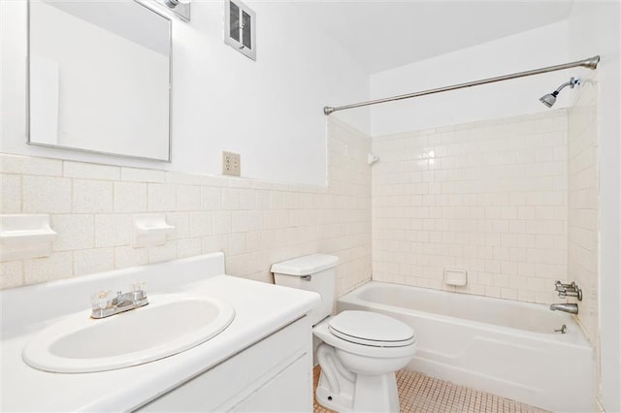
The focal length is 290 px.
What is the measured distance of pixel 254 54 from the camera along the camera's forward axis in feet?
5.10

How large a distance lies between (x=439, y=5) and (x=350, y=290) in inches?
84.1

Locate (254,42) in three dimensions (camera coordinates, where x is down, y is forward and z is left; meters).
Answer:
(-0.87, 1.55, 0.30)

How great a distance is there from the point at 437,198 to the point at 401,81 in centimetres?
114

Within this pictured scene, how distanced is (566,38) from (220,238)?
274cm

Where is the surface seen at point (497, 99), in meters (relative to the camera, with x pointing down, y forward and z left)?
(-0.85, 2.31, -1.48)

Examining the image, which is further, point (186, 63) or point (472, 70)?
point (472, 70)

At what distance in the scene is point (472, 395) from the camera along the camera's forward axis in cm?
171

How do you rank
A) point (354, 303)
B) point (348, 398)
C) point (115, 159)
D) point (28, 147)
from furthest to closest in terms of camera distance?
1. point (354, 303)
2. point (348, 398)
3. point (115, 159)
4. point (28, 147)

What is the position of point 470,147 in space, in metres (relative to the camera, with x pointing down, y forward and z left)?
(-0.48, 2.40, -1.32)

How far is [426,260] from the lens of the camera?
256 cm

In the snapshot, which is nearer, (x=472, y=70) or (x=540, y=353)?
(x=540, y=353)

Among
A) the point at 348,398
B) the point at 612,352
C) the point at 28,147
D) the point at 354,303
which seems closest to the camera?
the point at 28,147

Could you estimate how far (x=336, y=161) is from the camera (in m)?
2.28

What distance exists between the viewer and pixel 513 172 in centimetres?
224

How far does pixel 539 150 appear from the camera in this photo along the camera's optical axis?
2154mm

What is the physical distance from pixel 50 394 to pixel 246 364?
384 mm

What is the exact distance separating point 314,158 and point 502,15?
1.62 metres

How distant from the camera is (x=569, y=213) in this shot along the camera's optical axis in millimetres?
2020

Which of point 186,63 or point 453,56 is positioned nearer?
point 186,63

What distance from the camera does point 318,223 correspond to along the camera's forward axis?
6.69 ft

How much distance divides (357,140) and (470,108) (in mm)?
949

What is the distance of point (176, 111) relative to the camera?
1.18 metres
